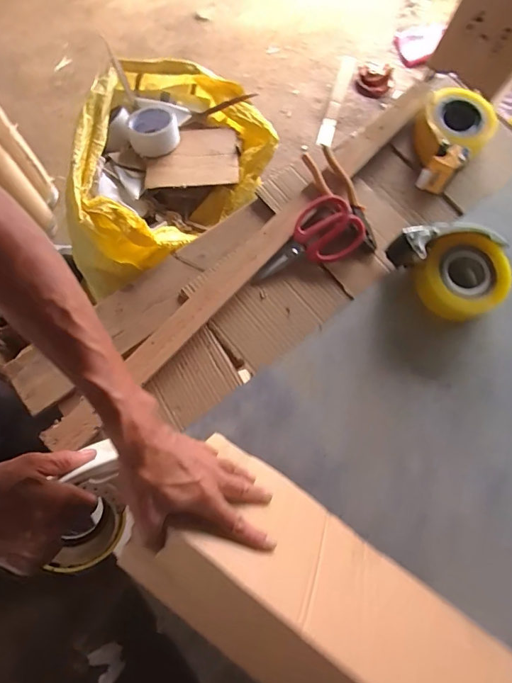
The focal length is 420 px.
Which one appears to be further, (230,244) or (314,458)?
(230,244)

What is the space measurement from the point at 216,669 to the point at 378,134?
808 millimetres

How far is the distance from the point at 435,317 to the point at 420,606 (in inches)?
15.13

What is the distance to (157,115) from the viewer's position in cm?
76.2

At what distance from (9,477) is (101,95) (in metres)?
0.662

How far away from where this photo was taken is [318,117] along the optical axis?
1.661 m

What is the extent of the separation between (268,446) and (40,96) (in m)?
1.846

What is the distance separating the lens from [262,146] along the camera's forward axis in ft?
2.479

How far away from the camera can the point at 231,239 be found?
2.235 feet

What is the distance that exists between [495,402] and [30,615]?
1236 millimetres

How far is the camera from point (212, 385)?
603mm

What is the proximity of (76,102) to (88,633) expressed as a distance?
5.954 ft

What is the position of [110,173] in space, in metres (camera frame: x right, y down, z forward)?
(-0.255, -0.294, 0.740)

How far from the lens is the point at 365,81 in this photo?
5.419 feet

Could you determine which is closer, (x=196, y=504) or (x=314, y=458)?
(x=196, y=504)

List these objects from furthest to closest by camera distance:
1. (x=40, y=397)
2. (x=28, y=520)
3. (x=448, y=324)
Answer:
(x=448, y=324) > (x=40, y=397) > (x=28, y=520)

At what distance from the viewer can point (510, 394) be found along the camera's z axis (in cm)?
62.2

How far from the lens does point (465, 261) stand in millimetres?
623

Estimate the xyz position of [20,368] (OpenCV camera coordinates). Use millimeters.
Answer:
(-336, 39, 593)

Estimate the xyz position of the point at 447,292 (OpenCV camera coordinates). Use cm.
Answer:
(27.8, -7.1, 62.0)

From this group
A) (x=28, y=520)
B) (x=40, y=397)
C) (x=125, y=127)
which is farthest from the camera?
(x=125, y=127)

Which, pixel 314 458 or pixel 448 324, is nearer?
pixel 314 458

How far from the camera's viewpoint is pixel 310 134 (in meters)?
1.674
